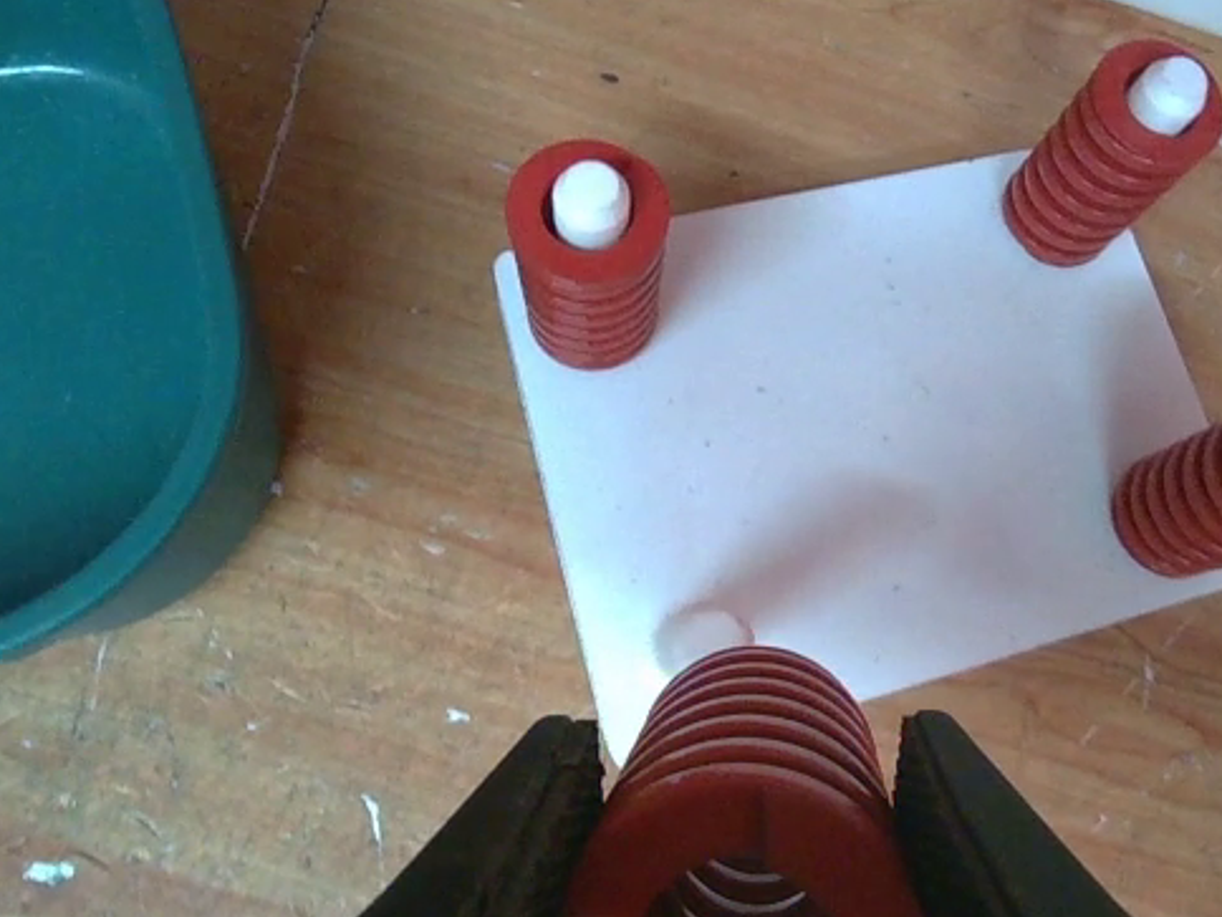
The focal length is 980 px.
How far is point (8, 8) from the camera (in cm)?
21.7
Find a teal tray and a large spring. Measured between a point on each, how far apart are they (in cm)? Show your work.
Teal tray: pixel (107, 387), depth ~ 21.8 cm
Large spring: pixel (1099, 162), depth ~ 20.8 cm
Gap across the image ~ 22.4 cm
Depth gap = 21.8 - 20.8 = 1.0 cm
Total distance = sqrt(gap across the image**2 + depth gap**2) = sqrt(22.4**2 + 1.0**2) = 22.4 cm
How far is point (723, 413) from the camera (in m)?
0.225
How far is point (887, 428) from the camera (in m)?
0.230
